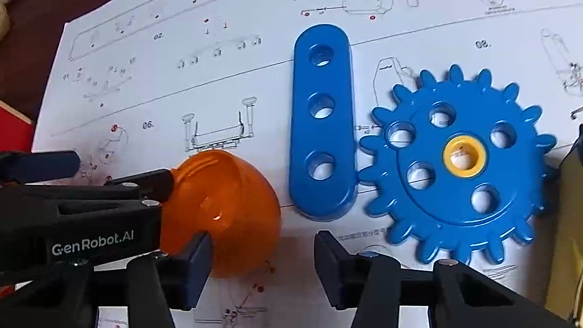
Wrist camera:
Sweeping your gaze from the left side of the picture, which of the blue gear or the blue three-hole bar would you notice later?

the blue gear

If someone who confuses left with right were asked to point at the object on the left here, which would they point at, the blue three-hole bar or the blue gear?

the blue gear

